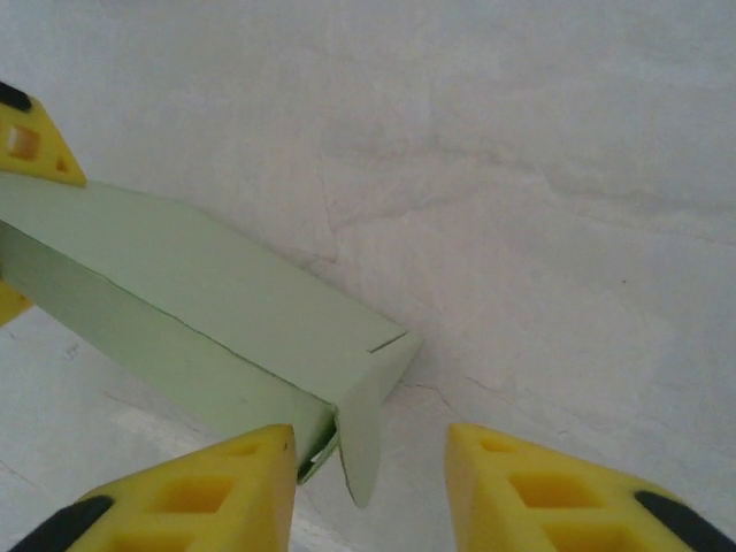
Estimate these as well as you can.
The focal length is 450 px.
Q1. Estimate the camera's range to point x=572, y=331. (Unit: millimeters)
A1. The depth is 214 millimeters.

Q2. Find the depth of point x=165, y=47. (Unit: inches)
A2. Point x=165, y=47 sits about 11 inches away.

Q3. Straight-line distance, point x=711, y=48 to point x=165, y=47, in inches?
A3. I'd say 12 inches.

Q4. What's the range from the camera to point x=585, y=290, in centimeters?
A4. It's roughly 22 centimeters from the lens.

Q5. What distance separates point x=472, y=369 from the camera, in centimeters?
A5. 22 centimeters or so.

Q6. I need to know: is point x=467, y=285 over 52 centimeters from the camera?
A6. No.

